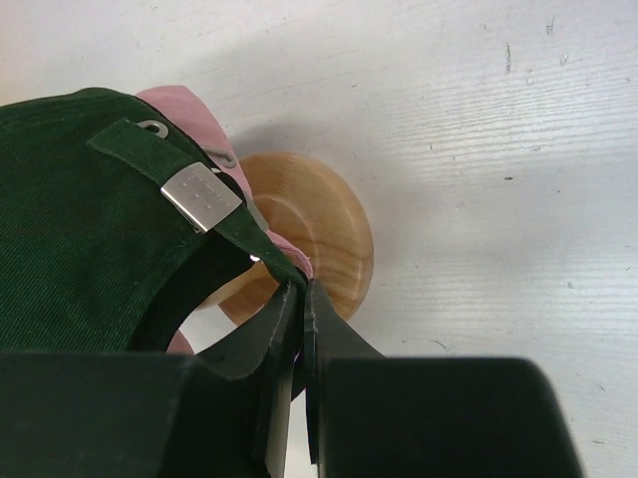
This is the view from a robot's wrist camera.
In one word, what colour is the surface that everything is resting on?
White
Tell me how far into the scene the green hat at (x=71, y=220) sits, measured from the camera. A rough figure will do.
126 millimetres
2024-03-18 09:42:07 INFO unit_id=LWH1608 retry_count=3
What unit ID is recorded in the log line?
The unit ID recorded is LWH1608.
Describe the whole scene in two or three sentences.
A dark green cap with a metal buckle on its strap is by the black gripper, with something pink partly hidden behind it. Beneath them is a round, light brown wooden object. They are on a white surface with a faint grain and a few dark marks.
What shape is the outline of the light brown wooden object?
Round
